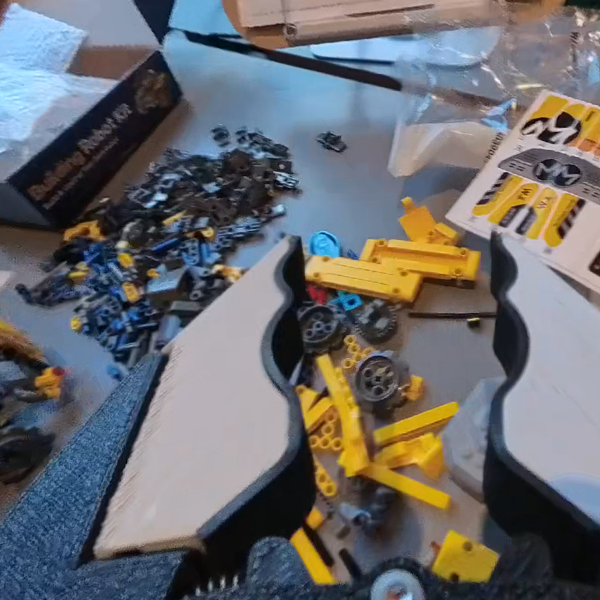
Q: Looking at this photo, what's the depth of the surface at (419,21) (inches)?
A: 16.2
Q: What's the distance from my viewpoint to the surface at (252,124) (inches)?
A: 21.3
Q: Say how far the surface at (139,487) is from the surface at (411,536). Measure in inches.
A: 9.0
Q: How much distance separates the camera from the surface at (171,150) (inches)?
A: 21.5
